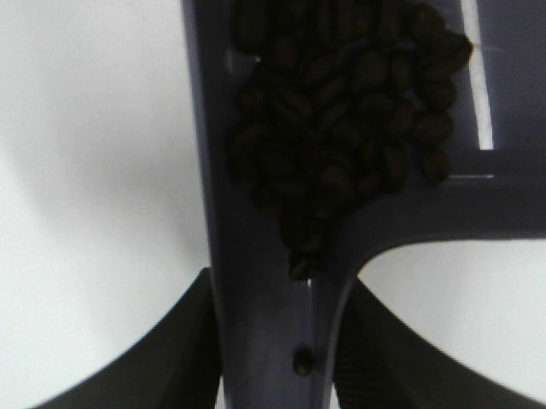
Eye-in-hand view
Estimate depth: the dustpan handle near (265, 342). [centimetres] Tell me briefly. Depth: 13.5cm.
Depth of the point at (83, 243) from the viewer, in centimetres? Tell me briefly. About 13.3cm from the camera.
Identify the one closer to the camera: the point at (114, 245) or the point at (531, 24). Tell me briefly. The point at (531, 24), by the look of it.
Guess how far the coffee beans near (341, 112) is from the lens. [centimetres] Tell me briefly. That's 10.4cm.
